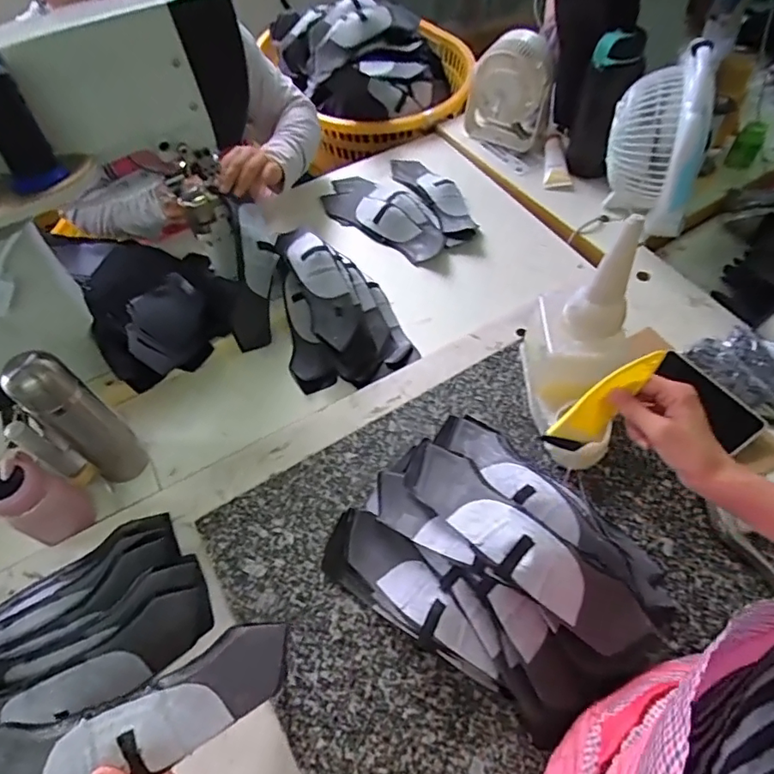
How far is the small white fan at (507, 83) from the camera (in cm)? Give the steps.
Opposite edges: (515, 29), (516, 153)
Real size ≈ 24.8 cm
Size in pixels = sqrt((516 - 515)^2 + (153 - 29)^2) = 124 px
Focal length ≈ 530 px
Depth = focal length * real size / size in pixels = 530 * 24.8 / 124 = 106.0 cm
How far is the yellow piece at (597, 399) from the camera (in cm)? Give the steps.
Opposite edges: (566, 442), (660, 350)
Real size ≈ 13.1 cm
Size in pixels = sqrt((660 - 566)^2 + (442 - 350)^2) = 132 px
Depth = focal length * real size / size in pixels = 530 * 13.1 / 132 = 52.6 cm
